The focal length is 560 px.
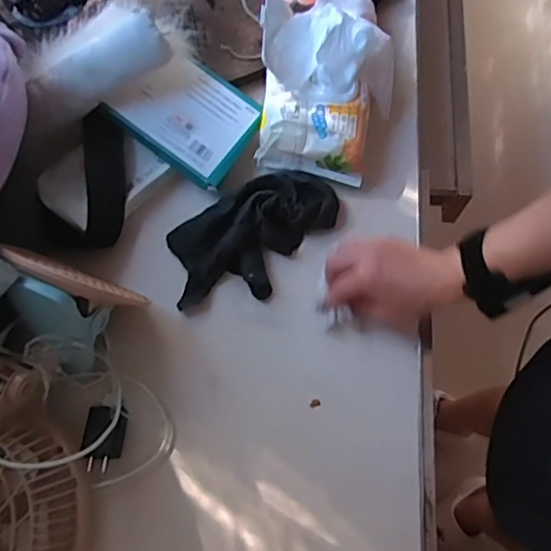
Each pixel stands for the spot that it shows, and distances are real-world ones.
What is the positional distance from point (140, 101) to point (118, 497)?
39.0cm

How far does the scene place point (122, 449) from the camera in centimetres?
52.0

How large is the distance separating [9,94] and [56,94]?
0.105 meters

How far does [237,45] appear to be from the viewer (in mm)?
639

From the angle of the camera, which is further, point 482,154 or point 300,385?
point 482,154

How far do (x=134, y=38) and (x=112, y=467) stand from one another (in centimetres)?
39.2

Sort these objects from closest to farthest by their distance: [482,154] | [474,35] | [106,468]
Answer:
[106,468] < [474,35] < [482,154]

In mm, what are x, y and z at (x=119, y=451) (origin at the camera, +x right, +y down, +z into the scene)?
(-142, 162, 514)

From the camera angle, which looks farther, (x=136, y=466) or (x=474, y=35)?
(x=474, y=35)

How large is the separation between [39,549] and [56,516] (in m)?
0.027

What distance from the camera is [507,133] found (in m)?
1.763

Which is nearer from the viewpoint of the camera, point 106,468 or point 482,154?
point 106,468

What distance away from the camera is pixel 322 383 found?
0.554m

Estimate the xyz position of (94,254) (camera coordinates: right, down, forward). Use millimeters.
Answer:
(-181, -21, 571)

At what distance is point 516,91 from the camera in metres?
1.694

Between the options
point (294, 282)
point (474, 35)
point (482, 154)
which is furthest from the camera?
point (482, 154)

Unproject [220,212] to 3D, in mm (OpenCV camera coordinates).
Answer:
(-56, -64, 578)

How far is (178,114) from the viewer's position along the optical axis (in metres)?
0.589

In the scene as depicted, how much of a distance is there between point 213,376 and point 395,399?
18.3 cm

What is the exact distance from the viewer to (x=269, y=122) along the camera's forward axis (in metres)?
0.566

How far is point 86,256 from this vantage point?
0.566 meters

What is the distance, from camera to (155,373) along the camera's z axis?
53.3cm

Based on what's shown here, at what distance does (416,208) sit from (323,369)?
0.655 ft
